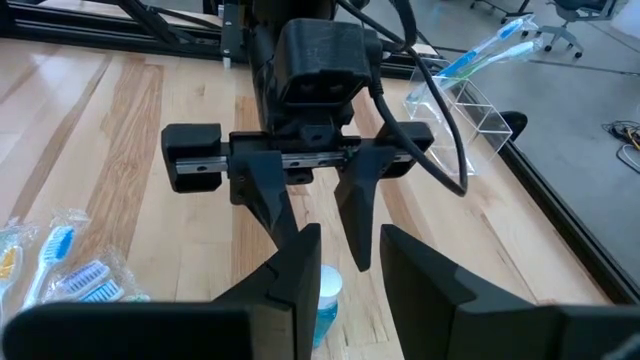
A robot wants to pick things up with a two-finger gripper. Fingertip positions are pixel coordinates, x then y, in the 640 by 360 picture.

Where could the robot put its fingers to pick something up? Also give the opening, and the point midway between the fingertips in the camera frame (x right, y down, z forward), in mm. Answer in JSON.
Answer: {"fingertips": [[7, 289], [121, 250]], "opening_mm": 74, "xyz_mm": [-199, 69, 256]}

